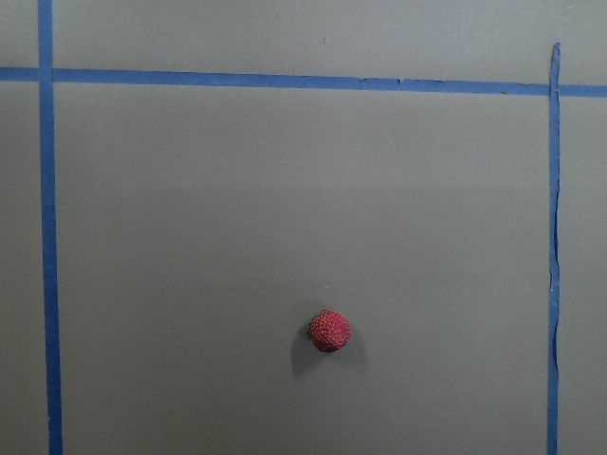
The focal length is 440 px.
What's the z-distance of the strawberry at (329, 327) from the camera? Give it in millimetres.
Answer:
Roughly 321 millimetres.
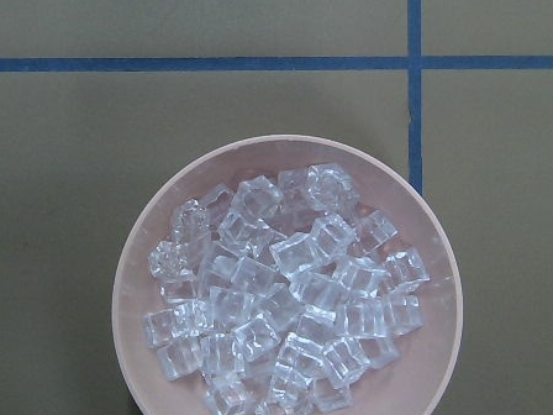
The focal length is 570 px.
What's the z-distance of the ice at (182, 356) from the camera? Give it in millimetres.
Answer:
Roughly 370 millimetres.
